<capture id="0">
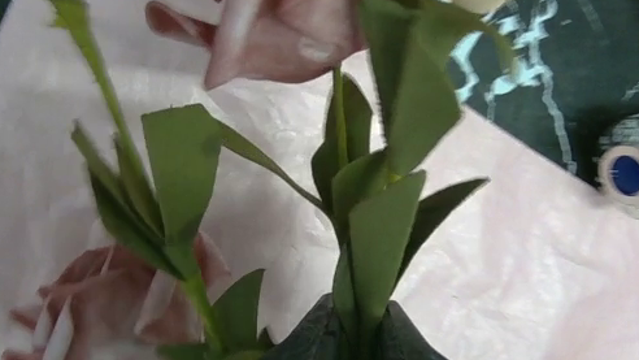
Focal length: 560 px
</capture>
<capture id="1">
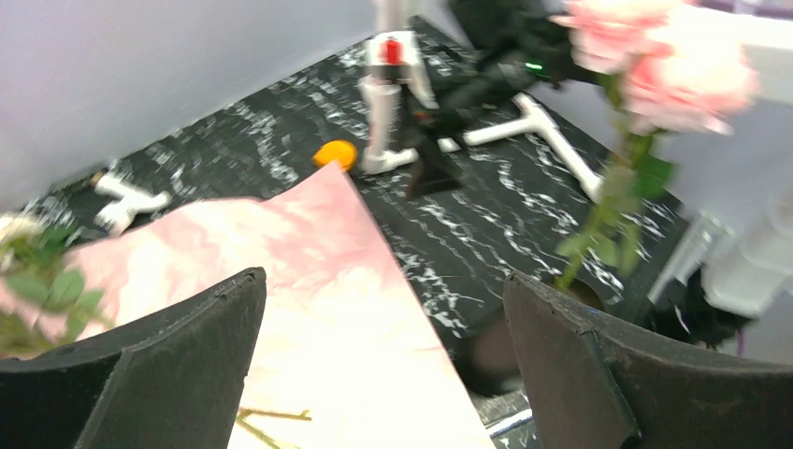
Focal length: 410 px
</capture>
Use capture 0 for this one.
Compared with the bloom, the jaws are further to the right in the image.
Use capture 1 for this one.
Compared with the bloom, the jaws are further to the left in the image.
